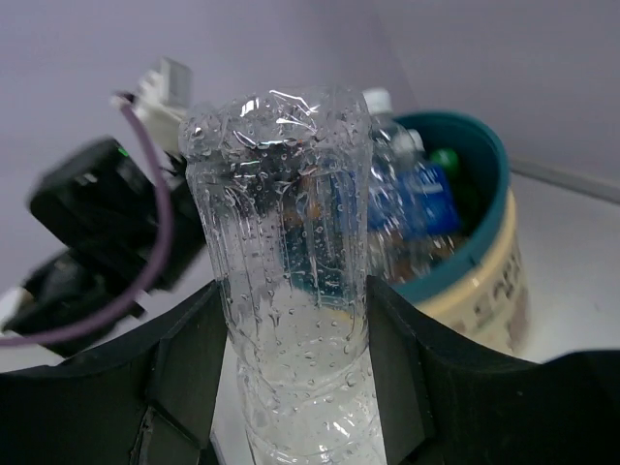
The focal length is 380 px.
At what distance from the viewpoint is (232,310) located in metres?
0.138

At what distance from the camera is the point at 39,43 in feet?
1.575

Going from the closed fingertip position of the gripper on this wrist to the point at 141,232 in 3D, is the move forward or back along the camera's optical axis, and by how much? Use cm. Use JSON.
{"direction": "forward", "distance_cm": 12.6}

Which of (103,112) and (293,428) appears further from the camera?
(103,112)

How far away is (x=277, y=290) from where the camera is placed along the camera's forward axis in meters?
0.138

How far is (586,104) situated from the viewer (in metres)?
0.491

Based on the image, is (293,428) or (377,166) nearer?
(293,428)

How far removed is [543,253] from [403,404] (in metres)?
0.561

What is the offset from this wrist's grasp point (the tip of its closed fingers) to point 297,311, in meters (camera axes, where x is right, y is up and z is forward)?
(0.000, -0.009, -0.005)

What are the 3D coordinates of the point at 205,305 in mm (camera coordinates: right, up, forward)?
(-31, -21, 112)

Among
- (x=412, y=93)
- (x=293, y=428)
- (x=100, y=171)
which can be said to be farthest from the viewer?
(x=412, y=93)

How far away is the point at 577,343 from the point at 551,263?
0.119 metres

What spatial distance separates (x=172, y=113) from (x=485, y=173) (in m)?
0.297

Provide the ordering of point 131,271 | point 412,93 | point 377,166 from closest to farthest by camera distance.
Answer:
point 131,271
point 377,166
point 412,93

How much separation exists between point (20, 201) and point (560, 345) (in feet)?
2.461

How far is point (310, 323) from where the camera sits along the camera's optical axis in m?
0.147

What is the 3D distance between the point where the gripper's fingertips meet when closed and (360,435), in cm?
7.6

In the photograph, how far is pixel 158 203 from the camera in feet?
0.911

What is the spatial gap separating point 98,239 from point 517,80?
1.891 feet

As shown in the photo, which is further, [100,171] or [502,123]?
[502,123]

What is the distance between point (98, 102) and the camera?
53.8 centimetres

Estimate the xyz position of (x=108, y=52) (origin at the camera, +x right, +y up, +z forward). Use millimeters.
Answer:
(-280, 251, 520)

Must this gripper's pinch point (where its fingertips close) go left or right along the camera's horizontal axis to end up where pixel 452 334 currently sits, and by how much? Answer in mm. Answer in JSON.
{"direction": "right", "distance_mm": 38}

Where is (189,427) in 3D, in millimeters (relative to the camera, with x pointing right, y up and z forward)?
(-31, -48, 96)

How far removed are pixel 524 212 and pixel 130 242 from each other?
0.580 metres

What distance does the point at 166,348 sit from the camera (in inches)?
3.23

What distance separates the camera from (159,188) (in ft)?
0.911
